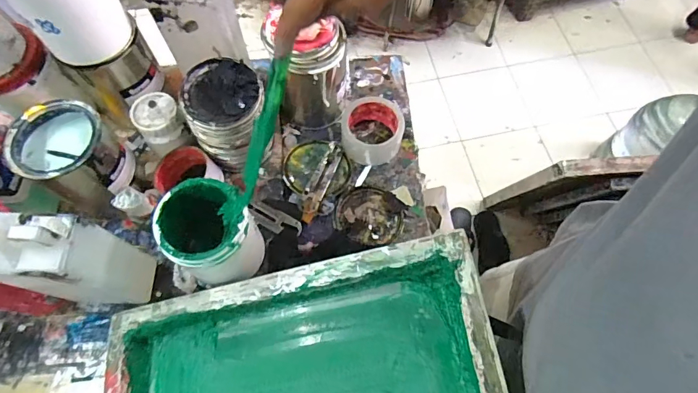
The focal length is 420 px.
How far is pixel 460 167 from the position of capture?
5.377ft

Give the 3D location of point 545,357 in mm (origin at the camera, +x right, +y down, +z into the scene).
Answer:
(167, 136, 359)

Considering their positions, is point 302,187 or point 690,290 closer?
point 690,290

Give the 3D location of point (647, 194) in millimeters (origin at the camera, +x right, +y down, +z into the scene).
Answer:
(203, -1, 289)

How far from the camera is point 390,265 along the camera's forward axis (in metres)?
0.470

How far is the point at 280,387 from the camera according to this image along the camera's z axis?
484 millimetres

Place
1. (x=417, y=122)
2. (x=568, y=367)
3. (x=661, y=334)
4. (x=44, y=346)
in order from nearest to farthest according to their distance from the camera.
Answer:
(x=661, y=334)
(x=568, y=367)
(x=44, y=346)
(x=417, y=122)

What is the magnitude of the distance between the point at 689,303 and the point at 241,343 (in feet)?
1.470

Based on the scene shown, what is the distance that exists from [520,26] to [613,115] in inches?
21.33

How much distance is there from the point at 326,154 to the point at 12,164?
1.293ft

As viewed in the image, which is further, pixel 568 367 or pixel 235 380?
pixel 235 380

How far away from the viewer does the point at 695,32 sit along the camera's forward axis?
1845 mm

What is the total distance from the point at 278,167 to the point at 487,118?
130.3 cm

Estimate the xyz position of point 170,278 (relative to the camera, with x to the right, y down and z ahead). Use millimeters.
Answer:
(-242, 111, 577)

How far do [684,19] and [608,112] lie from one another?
580mm

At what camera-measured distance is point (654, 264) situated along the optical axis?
252 mm

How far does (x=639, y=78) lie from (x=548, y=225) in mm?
833

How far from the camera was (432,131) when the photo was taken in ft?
5.586

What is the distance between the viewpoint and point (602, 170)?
38.81 inches

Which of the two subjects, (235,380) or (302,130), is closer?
(235,380)

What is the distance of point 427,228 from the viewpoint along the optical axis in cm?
63.6

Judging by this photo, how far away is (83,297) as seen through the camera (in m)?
0.536

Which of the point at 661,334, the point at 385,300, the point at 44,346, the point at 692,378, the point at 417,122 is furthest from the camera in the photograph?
the point at 417,122
